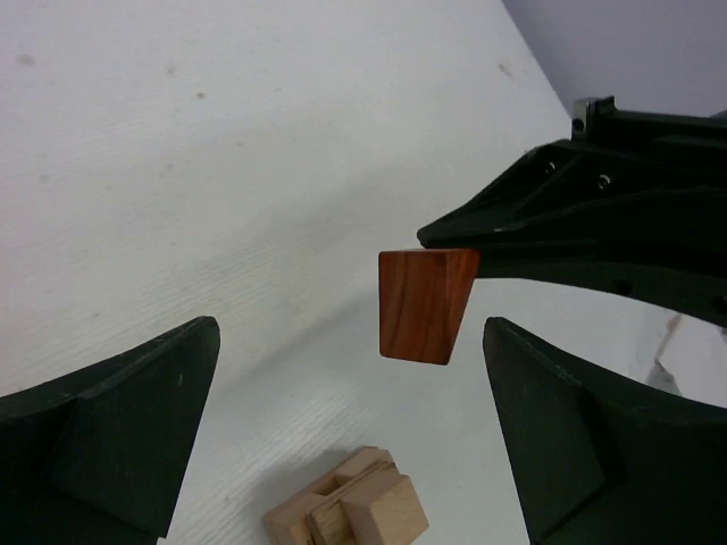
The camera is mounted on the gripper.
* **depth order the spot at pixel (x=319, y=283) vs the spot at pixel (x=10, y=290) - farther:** The spot at pixel (x=319, y=283).
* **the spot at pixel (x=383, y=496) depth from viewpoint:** 9 in.
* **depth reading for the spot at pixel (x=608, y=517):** 3 in.
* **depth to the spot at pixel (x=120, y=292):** 11 in.
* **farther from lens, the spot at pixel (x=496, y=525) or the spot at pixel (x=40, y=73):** The spot at pixel (x=496, y=525).
